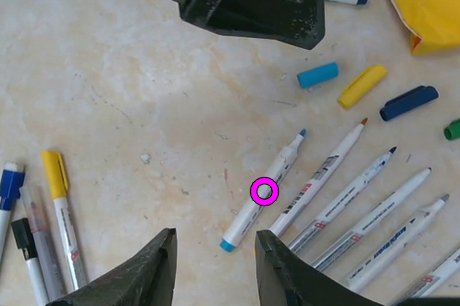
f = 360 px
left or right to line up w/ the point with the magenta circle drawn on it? right
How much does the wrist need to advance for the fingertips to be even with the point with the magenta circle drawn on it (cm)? 9.6
